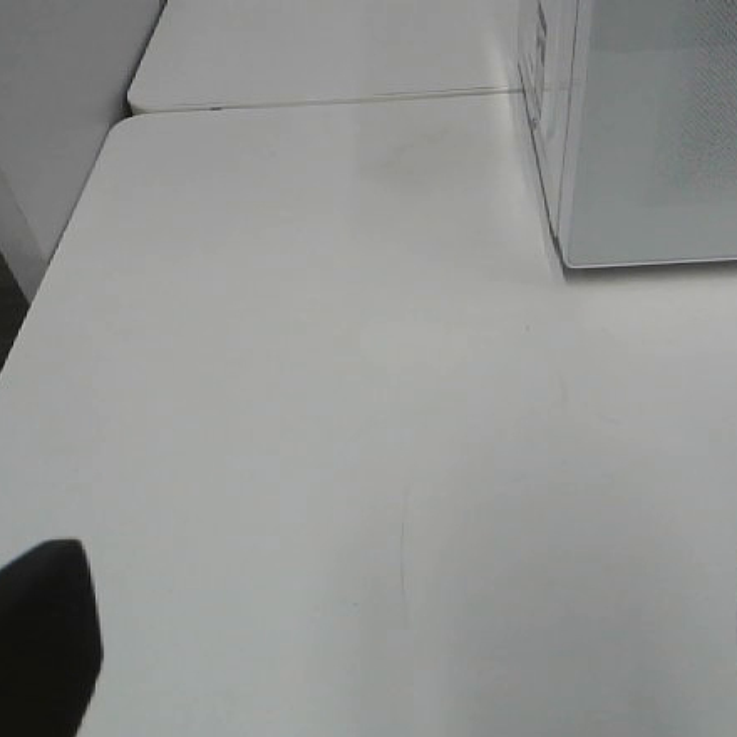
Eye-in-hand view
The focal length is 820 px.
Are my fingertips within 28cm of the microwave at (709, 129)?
No
